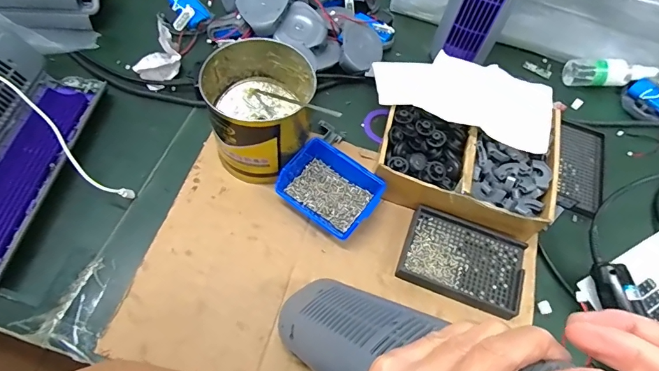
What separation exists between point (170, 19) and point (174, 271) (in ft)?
1.19

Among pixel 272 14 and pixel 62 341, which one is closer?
pixel 62 341

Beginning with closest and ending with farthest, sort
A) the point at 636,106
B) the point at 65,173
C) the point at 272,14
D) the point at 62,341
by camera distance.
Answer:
the point at 62,341
the point at 65,173
the point at 272,14
the point at 636,106

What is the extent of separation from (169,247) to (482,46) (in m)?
0.49

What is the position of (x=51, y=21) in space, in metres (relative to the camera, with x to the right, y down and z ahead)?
(-0.378, -0.223, 0.547)

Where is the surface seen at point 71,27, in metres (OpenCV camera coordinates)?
(-0.364, -0.223, 0.566)

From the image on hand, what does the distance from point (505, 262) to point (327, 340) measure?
0.24m

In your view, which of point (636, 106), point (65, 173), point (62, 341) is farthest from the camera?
point (636, 106)

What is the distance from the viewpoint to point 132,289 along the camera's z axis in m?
0.42

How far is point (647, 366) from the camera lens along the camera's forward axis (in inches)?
6.45

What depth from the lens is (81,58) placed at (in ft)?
1.82

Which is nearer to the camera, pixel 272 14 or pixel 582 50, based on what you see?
pixel 272 14

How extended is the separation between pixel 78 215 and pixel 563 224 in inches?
22.99

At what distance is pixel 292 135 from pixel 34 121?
12.27 inches

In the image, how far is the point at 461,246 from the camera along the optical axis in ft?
1.54

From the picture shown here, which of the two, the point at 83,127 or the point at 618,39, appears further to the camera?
the point at 618,39

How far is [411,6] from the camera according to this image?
656mm

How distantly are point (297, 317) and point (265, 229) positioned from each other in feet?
0.44

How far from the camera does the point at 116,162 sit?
484mm

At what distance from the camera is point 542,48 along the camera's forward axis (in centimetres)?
66.4

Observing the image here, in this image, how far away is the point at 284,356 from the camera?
412 mm

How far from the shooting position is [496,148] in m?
0.48

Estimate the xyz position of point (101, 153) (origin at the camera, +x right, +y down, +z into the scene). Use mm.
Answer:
(-277, -38, 489)
